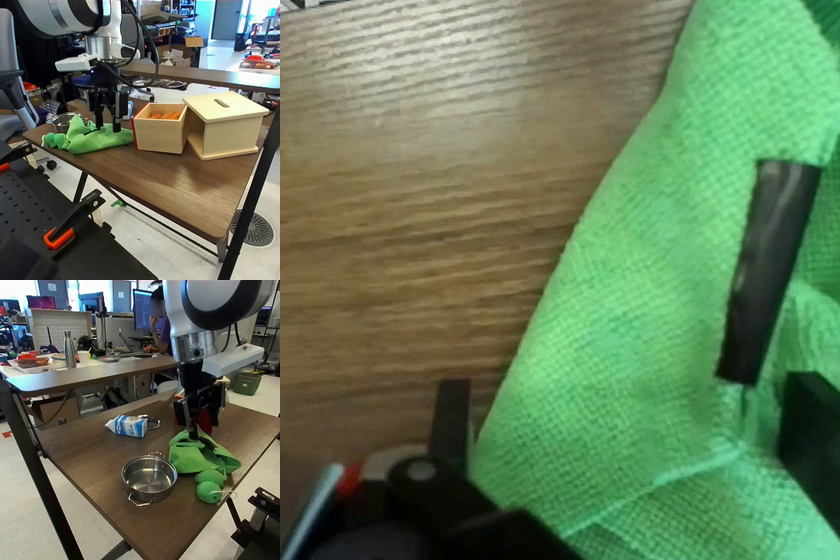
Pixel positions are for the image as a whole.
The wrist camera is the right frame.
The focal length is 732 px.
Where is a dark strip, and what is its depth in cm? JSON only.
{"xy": [769, 272], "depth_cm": 17.1}
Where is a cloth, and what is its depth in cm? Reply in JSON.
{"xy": [660, 234], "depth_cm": 18.1}
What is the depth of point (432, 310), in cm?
22.6
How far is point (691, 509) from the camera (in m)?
0.181
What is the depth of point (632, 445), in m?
0.179
